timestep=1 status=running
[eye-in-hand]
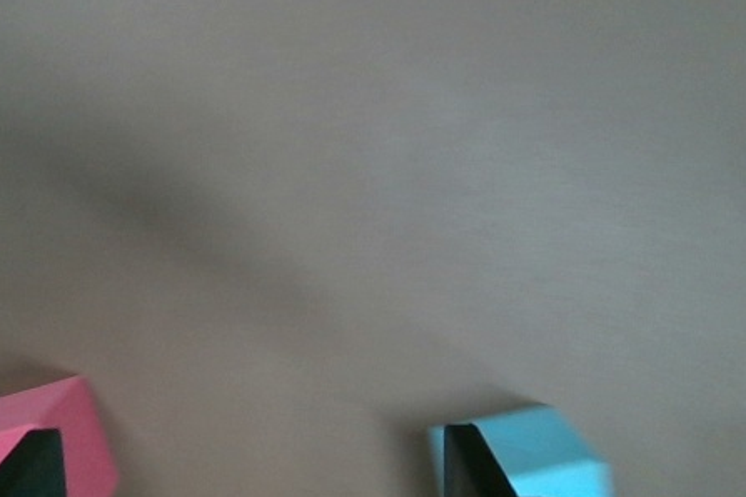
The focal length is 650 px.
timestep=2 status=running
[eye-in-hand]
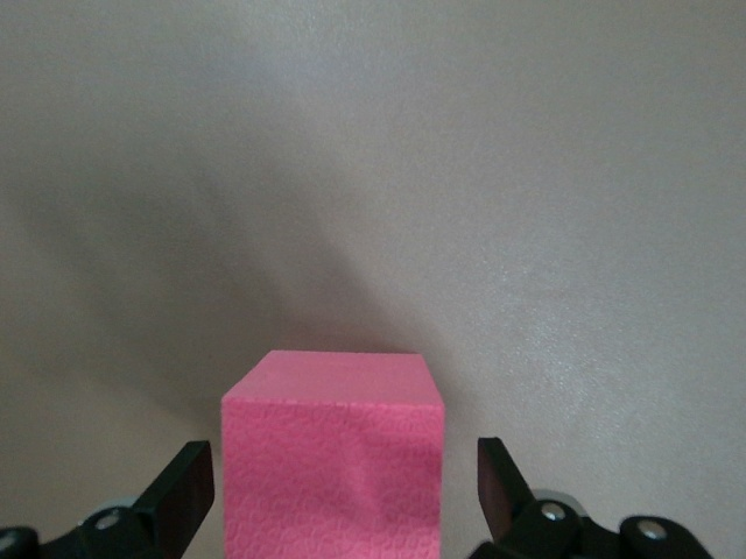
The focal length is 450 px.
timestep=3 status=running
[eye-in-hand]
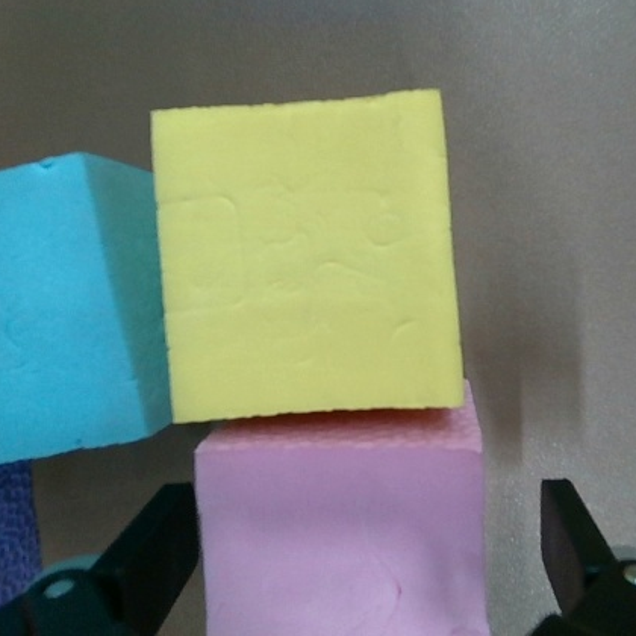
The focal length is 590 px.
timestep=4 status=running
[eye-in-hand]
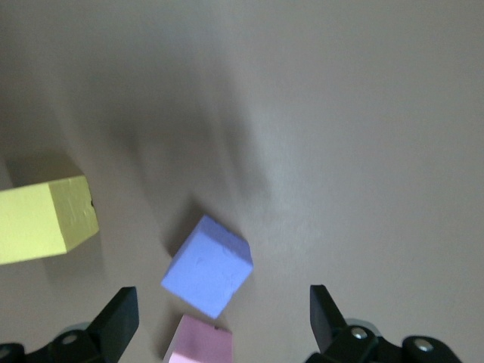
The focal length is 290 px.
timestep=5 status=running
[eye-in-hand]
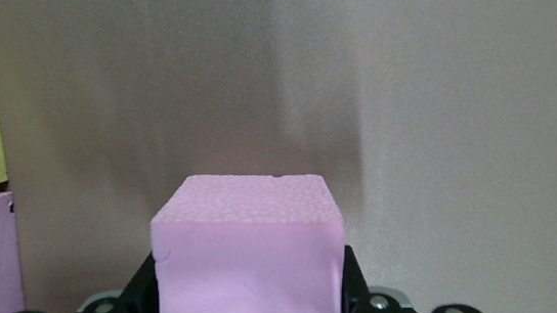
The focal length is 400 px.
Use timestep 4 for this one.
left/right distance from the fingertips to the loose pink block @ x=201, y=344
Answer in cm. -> left: 2.9 cm
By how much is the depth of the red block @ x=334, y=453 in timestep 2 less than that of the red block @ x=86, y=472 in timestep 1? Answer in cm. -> 18.8 cm
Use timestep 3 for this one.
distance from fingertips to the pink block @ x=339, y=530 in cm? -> about 5.0 cm
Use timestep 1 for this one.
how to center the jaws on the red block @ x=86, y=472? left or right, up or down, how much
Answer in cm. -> left: 8.8 cm / down: 8.6 cm
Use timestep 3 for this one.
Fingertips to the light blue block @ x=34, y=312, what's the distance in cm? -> about 9.5 cm
